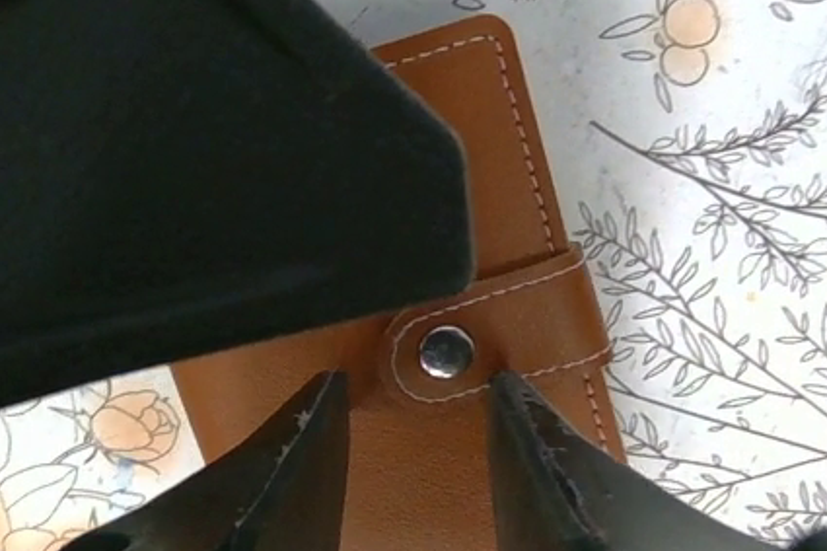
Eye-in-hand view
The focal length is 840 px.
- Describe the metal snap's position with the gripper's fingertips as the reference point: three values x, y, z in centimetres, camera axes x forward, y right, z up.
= -0.5, 0.6, 0.8
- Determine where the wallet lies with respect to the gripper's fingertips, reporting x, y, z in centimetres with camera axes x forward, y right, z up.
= 0.6, 0.0, -2.9
